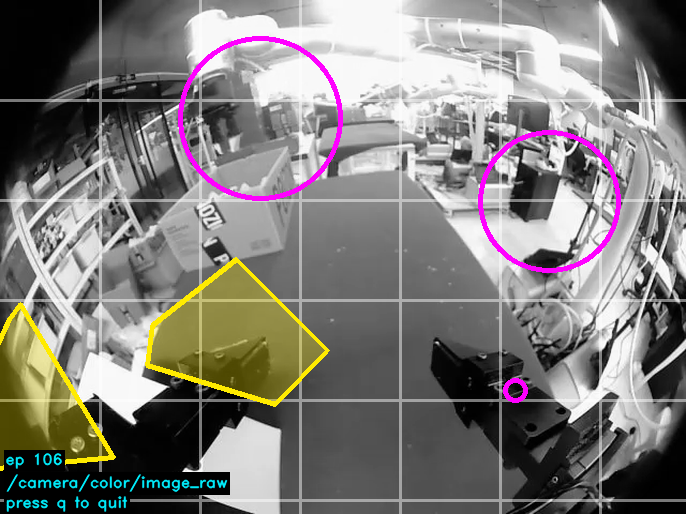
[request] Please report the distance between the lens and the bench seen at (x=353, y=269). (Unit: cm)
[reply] Around 41.9 centimeters.
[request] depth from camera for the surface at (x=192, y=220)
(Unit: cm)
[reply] Estimated at 39.7 centimeters.
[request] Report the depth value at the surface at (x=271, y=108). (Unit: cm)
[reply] Somewhere near 151.7 centimeters.
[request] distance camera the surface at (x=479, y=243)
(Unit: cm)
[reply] Looks like 154.4 centimeters.
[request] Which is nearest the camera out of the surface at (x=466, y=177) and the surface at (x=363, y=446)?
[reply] The nearer one is the surface at (x=363, y=446).
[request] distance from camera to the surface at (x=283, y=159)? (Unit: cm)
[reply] That's 58.2 centimeters.
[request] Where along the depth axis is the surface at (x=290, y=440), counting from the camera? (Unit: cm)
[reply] Estimated at 20.5 centimeters.
